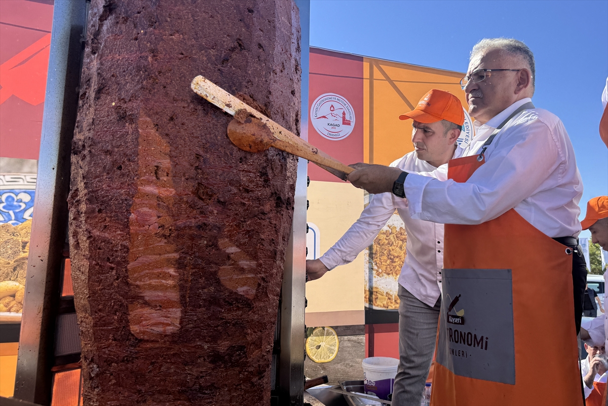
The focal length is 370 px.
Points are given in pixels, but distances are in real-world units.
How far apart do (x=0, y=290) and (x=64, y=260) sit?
7.28 ft

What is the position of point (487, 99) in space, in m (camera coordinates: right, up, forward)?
(0.87, 0.49, 1.76)

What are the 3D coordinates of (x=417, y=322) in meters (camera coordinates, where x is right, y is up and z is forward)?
(0.68, -0.71, 2.24)

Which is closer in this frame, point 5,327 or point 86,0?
point 86,0

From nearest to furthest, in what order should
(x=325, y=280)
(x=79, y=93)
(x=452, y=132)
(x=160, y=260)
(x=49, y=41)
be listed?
(x=160, y=260) < (x=79, y=93) < (x=452, y=132) < (x=49, y=41) < (x=325, y=280)

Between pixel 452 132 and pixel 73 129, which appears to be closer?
pixel 73 129

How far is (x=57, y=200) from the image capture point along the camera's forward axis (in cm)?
130

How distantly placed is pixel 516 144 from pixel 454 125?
1.21 meters

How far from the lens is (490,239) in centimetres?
144

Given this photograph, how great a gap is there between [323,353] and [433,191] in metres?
3.32

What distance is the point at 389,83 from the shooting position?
457 cm

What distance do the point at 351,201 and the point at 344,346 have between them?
1.70 meters

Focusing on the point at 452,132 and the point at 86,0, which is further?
the point at 452,132

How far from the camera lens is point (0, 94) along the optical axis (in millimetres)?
2959

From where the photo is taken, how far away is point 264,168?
1197 mm

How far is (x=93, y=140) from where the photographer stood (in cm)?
112

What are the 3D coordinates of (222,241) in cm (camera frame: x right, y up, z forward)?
(-24, -11, 110)

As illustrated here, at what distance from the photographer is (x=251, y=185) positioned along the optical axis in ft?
3.80

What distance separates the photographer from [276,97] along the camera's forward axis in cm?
127

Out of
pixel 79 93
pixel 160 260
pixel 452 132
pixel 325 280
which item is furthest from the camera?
pixel 325 280

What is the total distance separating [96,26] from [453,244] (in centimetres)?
155

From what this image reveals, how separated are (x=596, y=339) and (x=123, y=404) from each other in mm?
3116

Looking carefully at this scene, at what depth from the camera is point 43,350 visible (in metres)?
1.26
